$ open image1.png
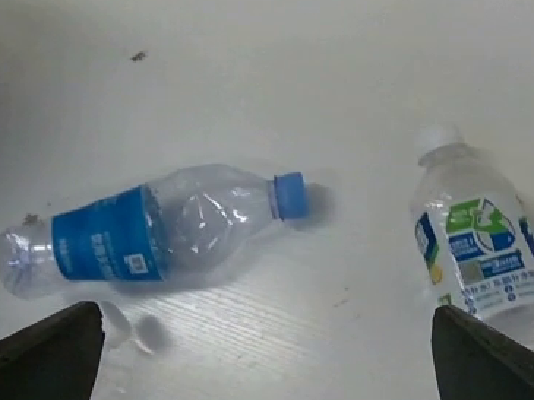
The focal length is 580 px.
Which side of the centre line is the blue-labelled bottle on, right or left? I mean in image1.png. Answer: left
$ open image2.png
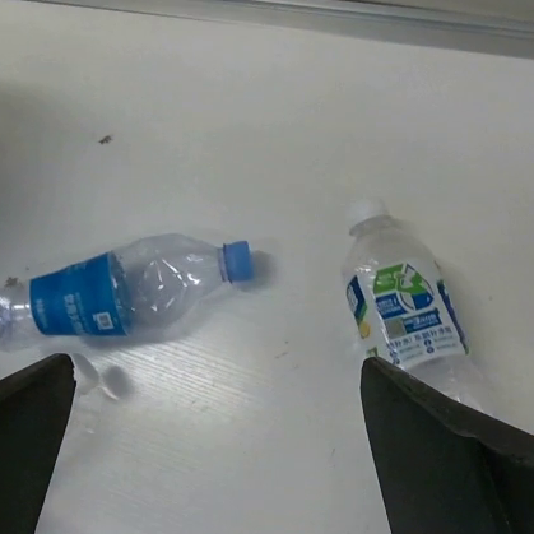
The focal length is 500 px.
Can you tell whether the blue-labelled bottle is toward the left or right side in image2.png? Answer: left
